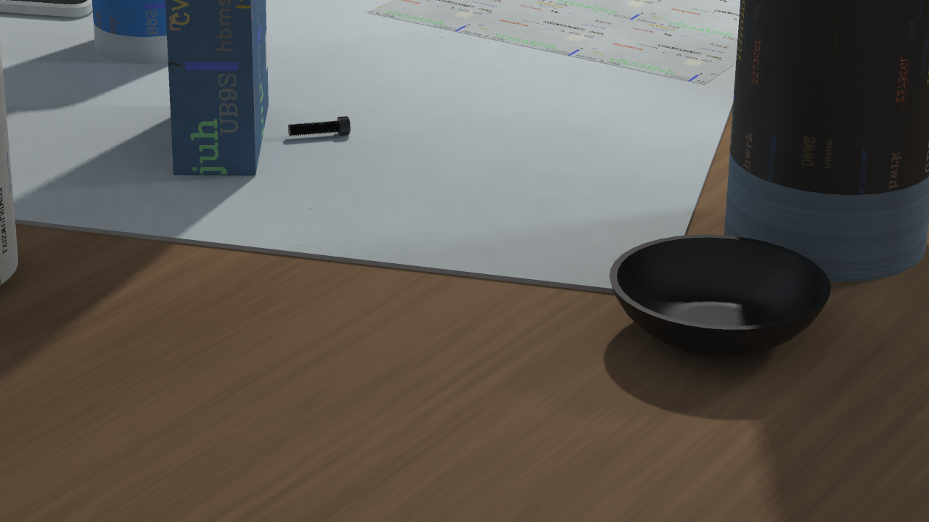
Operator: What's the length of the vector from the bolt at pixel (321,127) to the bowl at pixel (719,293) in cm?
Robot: 24.6 cm
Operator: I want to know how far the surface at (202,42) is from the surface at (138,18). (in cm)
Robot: 16.4 cm
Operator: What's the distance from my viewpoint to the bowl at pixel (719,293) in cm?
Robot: 89.0 cm
